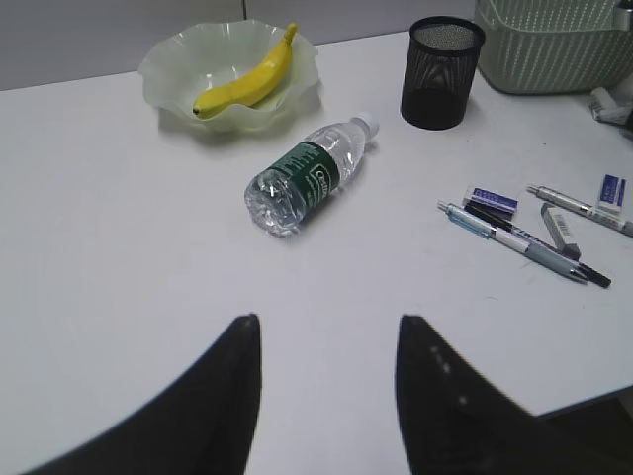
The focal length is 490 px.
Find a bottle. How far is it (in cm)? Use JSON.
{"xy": [307, 178], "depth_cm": 44.9}
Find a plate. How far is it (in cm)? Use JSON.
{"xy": [163, 73], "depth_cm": 60.3}
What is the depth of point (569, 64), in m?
0.578
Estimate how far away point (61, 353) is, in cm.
38.9
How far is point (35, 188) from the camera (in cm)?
51.9
